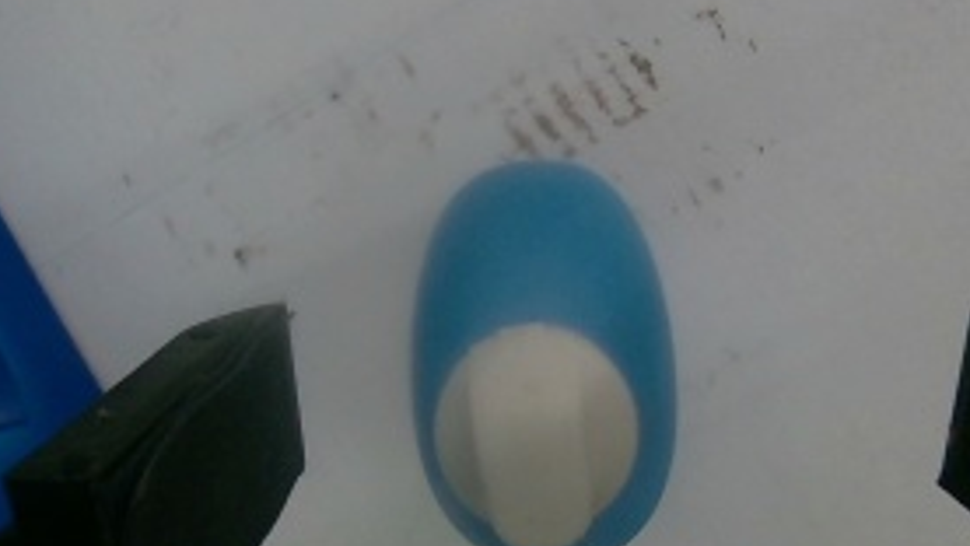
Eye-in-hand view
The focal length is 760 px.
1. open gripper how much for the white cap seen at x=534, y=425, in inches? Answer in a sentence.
The span of the white cap seen at x=534, y=425 from edge to edge is 1.3 in.
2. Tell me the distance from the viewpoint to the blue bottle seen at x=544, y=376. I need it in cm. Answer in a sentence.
Along the camera's viewing axis, the blue bottle seen at x=544, y=376 is 11.9 cm out.
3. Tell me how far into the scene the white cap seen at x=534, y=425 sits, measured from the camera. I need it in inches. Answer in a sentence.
Relative to the camera, the white cap seen at x=534, y=425 sits at a depth of 4.5 in.
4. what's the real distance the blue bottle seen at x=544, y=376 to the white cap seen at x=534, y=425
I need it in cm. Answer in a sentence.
As the crow flies, the blue bottle seen at x=544, y=376 to the white cap seen at x=534, y=425 is 0.8 cm.
